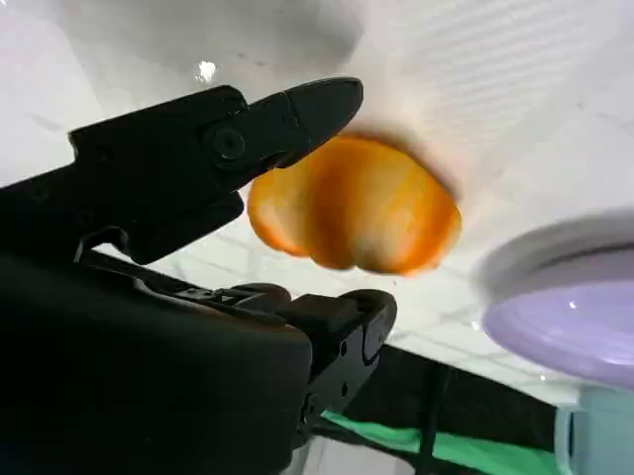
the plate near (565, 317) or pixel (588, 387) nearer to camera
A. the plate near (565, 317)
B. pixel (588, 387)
A

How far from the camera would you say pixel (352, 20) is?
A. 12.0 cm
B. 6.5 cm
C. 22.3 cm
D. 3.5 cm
A

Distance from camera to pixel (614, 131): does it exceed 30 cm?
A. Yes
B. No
B

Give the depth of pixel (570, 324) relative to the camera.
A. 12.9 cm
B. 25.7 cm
B

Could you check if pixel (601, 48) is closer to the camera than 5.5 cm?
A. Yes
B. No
B

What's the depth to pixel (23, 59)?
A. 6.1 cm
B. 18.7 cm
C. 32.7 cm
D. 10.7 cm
B

